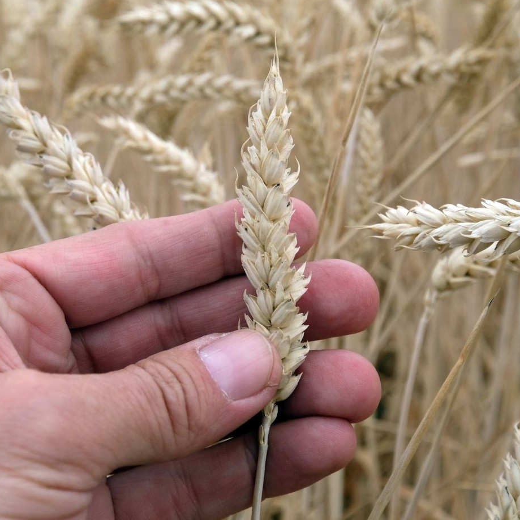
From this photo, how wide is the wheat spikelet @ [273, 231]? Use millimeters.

14 millimeters

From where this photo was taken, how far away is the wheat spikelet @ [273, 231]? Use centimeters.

22.6 centimeters

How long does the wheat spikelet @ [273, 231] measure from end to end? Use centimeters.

8.7 centimeters

